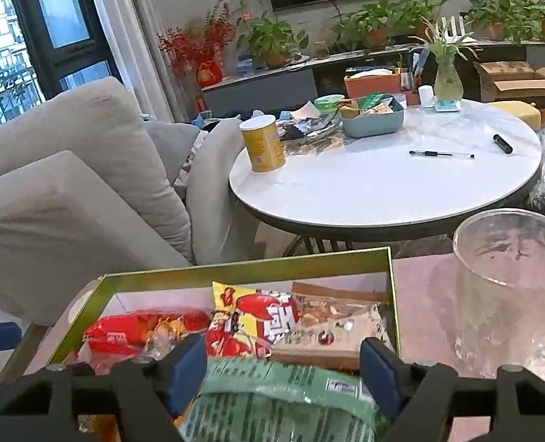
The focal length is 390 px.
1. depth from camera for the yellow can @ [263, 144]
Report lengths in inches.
34.8 in.
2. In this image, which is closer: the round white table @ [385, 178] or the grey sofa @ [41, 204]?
The grey sofa.
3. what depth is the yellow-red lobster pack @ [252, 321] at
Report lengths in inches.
10.9 in.
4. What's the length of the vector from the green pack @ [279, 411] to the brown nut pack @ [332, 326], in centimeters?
7.0 cm.
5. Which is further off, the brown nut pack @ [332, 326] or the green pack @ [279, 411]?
The brown nut pack.
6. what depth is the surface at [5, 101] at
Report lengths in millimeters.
1352 mm.
